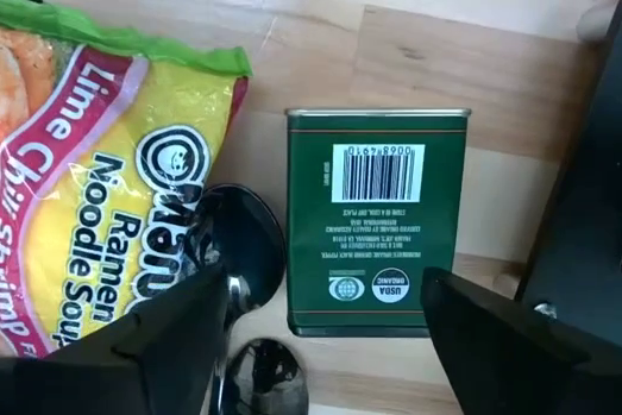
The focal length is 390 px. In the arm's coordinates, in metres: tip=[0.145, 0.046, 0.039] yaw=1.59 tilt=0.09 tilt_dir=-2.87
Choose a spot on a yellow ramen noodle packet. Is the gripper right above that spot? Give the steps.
Yellow ramen noodle packet: at (54, 167)
Spot straight below the gripper: (322, 250)
Offset right in the picture ≈ -0.083 m
Offset up in the picture ≈ 0.030 m
Picture right, in the arm's axes = (cos(yaw), sin(yaw)) = (cos(1.59), sin(1.59)) = (-0.019, 1.000)
Picture up, in the arm's axes = (-sin(yaw), cos(yaw)) = (-1.000, -0.019)
Move = offset right × picture right + offset up × picture up = -0.083 × (-0.019, 1.000) + 0.030 × (-1.000, -0.019) = (-0.028, -0.084) m
Goal = tip + move = (0.145, 0.046) + (-0.028, -0.084) = (0.117, -0.038) m
Length of the move = √((-0.028)² + (-0.084)²) = 0.089 m
Lined up (within 0.02 m)? 0.089 ≥ 0.02, so no
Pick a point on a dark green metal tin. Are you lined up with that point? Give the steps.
Dark green metal tin: at (377, 222)
Spot straight below the gripper: (322, 250)
Offset right in the picture ≈ 0.017 m
Offset up in the picture ≈ 0.010 m
Picture right, in the arm's axes = (cos(yaw), sin(yaw)) = (cos(1.59), sin(1.59)) = (-0.019, 1.000)
Picture up, in the arm's axes = (-sin(yaw), cos(yaw)) = (-1.000, -0.019)
Move = offset right × picture right + offset up × picture up = 0.017 × (-0.019, 1.000) + 0.010 × (-1.000, -0.019) = (-0.010, 0.017) m
Goal = tip + move = (0.145, 0.046) + (-0.010, 0.017) = (0.135, 0.063) m
Length of the move = √((-0.010)² + 0.017²) = 0.01972 m
Lined up (within 0.02 m)? 0.01972 < 0.02, so yes
